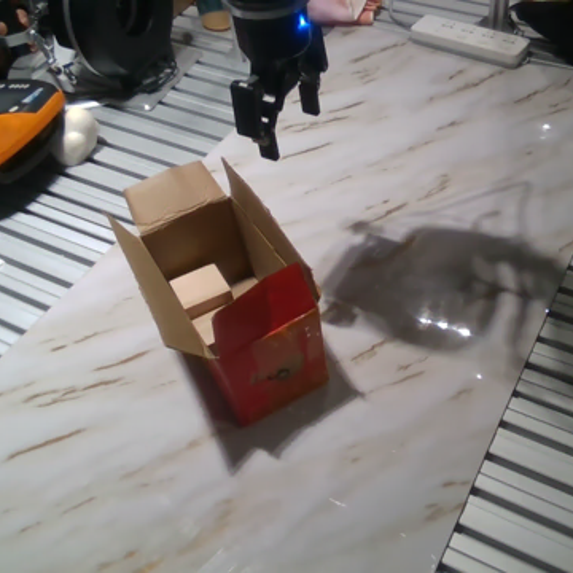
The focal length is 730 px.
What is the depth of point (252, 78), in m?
0.735
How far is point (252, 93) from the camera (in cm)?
71.9
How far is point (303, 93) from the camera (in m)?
0.844
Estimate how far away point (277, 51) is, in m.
0.717
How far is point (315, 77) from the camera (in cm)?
82.0
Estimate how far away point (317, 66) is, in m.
0.831
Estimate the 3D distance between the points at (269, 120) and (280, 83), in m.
0.039
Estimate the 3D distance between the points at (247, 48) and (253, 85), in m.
0.035
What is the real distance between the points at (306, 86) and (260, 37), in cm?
13.3
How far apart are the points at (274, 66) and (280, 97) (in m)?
0.033
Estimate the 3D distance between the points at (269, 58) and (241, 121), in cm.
7.2
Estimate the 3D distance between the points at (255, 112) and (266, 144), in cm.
5.3
